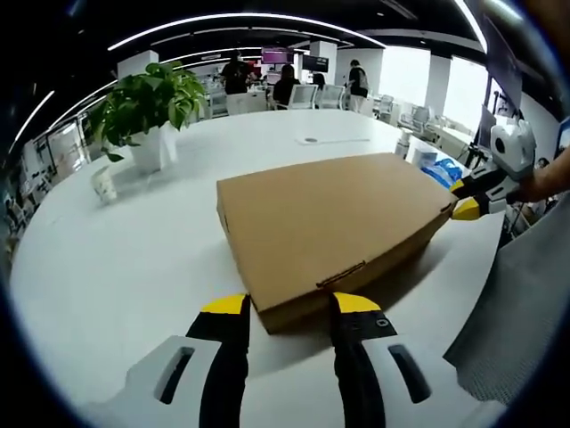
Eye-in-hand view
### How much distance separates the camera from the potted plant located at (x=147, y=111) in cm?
28.7 centimetres or so.

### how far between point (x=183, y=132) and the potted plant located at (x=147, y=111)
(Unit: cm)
About 48.7 centimetres.

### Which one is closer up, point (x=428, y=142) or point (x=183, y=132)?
It's point (x=183, y=132).

